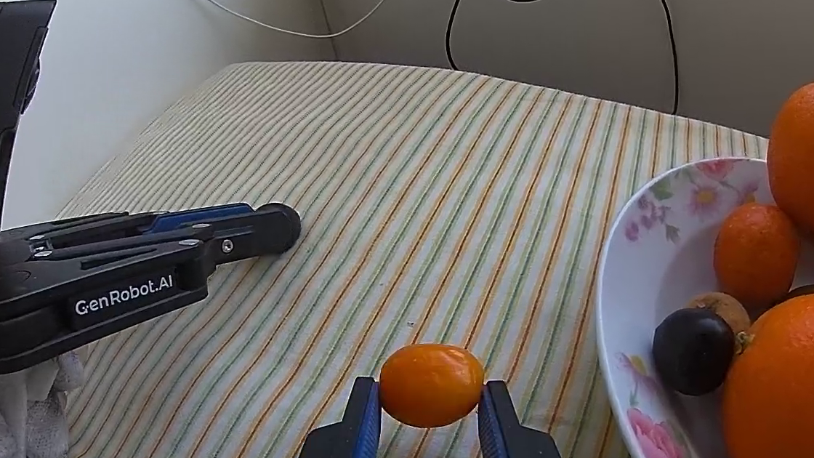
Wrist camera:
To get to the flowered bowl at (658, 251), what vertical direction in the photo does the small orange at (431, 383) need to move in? Up.
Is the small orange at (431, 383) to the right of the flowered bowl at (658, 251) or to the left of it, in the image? Left.
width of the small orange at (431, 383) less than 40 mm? Yes.
